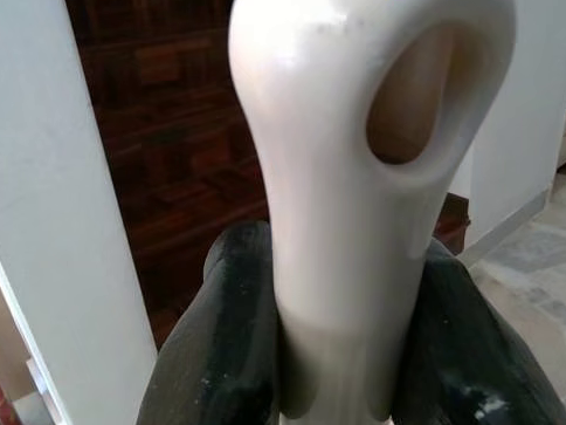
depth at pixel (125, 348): 68.4 centimeters
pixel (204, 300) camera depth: 6.9 centimeters
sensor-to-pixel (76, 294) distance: 61.2 centimeters
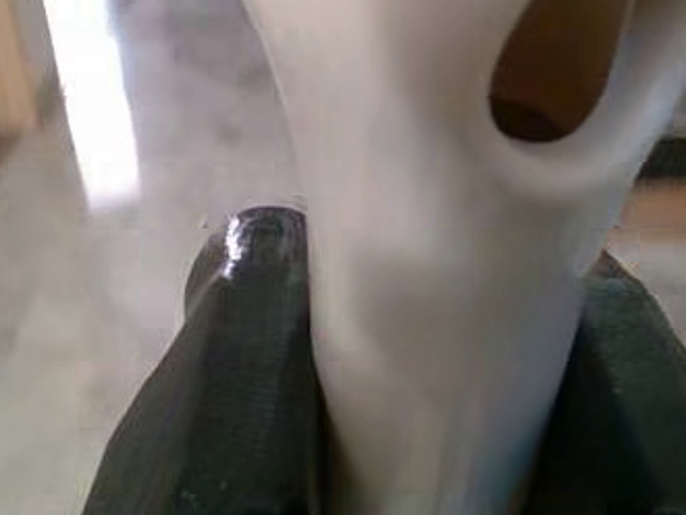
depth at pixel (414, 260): 5.7 centimeters
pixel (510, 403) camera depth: 6.6 centimeters
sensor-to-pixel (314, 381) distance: 6.8 centimeters
